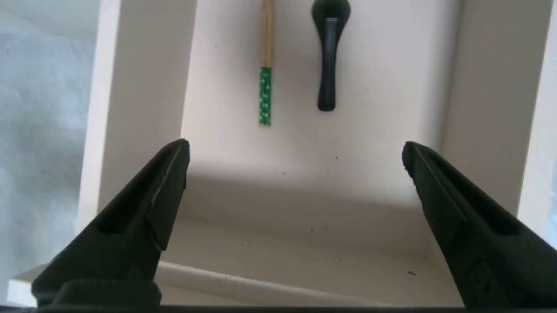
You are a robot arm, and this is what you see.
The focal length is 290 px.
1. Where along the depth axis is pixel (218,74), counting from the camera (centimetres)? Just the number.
37.0
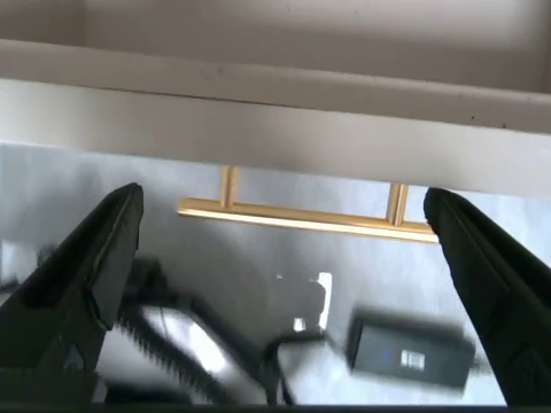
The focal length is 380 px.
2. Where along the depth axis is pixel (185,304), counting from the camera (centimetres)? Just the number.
46.1
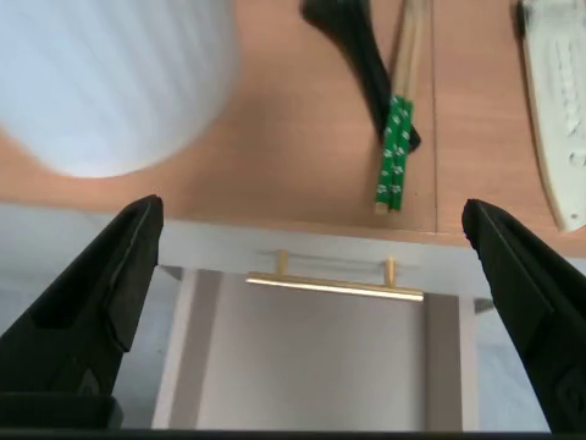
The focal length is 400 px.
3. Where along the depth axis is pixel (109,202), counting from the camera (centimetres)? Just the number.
26.3
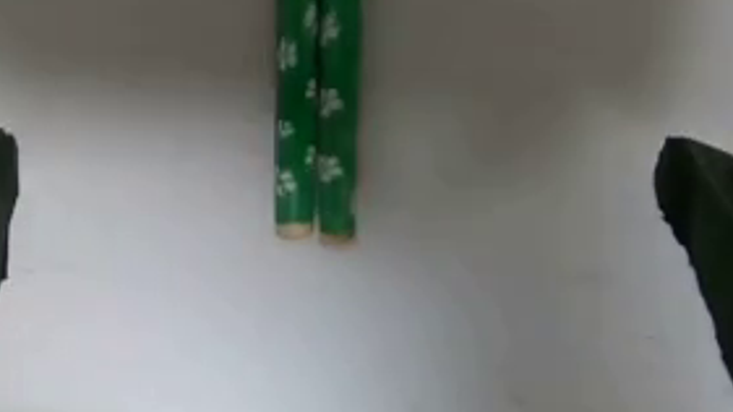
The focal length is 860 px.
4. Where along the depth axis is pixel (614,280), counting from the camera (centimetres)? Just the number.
16.9
